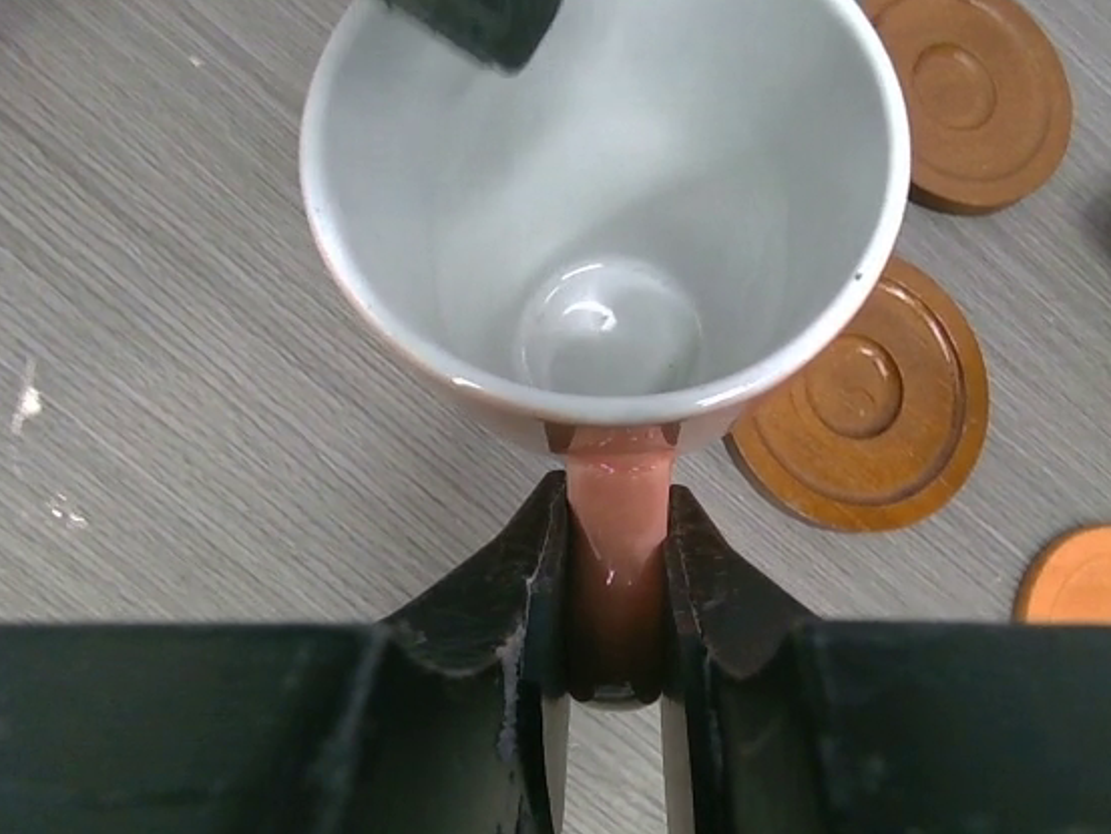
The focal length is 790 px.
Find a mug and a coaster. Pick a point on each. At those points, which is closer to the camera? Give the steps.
Mug: pixel (609, 238), depth ≈ 16.2 cm
Coaster: pixel (979, 67), depth ≈ 33.5 cm
Compare the depths: 16.2 < 33.5
Closer: mug
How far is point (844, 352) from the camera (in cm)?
29.6
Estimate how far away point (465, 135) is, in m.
0.133
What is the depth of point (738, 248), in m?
0.147
